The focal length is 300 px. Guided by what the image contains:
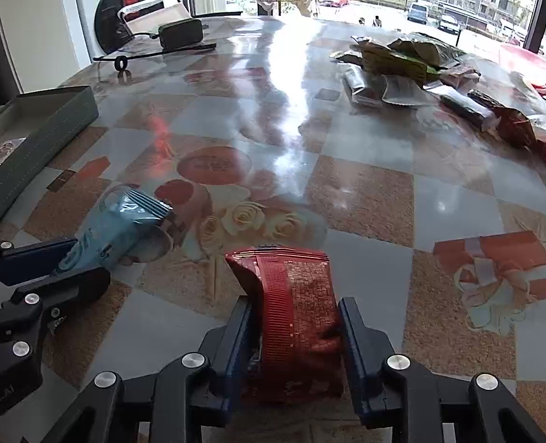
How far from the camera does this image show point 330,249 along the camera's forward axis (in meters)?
0.140

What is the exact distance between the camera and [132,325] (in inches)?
4.64

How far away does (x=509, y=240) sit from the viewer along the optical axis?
0.447 feet

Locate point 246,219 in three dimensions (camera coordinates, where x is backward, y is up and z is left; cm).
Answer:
(-15.4, 0.1, 1.4)

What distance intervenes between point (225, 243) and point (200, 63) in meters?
0.269

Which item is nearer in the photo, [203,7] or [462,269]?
[462,269]

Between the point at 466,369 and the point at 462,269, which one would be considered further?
the point at 462,269

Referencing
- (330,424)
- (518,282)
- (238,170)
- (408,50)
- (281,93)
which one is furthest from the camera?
(408,50)

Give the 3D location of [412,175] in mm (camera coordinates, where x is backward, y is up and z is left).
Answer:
(-173, 30, -88)

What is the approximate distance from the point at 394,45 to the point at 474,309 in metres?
0.363

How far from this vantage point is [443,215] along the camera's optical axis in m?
0.151

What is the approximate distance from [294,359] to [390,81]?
0.759 feet

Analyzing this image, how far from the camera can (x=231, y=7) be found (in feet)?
4.842

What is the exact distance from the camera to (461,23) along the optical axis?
1.719 metres

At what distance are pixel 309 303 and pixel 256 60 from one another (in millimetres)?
300

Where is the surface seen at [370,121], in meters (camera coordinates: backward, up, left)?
(-0.214, 0.079, -0.075)

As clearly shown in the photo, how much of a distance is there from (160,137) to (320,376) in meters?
0.196

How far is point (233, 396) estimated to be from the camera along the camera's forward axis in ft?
0.230

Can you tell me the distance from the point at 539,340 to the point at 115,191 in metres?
0.262

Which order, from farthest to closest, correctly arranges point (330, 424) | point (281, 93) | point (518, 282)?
point (281, 93) → point (518, 282) → point (330, 424)

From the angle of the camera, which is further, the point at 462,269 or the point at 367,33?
the point at 367,33

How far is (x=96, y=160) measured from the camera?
19.9cm

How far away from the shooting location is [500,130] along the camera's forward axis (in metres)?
0.206
